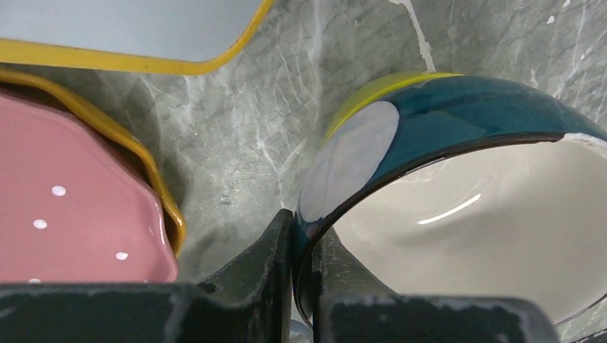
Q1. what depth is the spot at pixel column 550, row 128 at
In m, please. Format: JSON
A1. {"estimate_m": 0.089}

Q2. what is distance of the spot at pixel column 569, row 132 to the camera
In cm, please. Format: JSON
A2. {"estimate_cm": 8.9}

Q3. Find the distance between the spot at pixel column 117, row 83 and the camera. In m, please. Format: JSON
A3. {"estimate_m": 0.200}

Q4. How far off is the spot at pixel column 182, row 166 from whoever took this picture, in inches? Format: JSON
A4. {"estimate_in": 9.0}

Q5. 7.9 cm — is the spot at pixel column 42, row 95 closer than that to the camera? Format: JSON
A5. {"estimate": false}

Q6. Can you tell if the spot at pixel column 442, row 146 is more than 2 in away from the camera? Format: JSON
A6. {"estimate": true}

